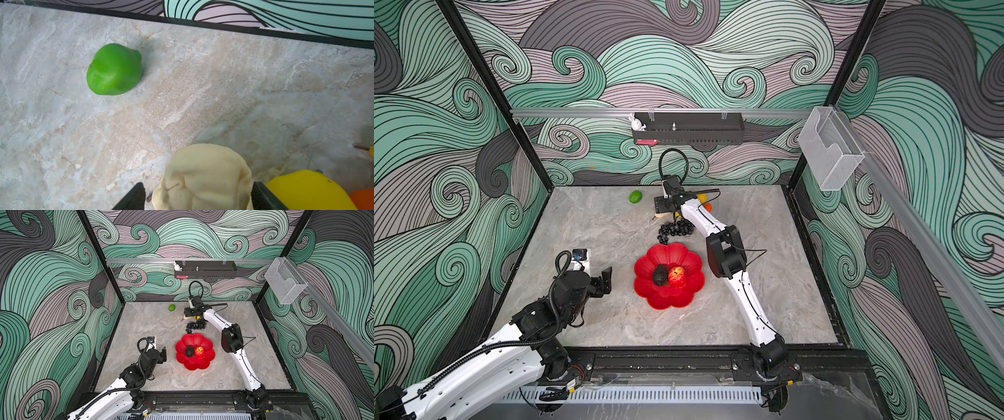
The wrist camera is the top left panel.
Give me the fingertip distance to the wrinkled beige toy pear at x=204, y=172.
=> 1.3 centimeters.
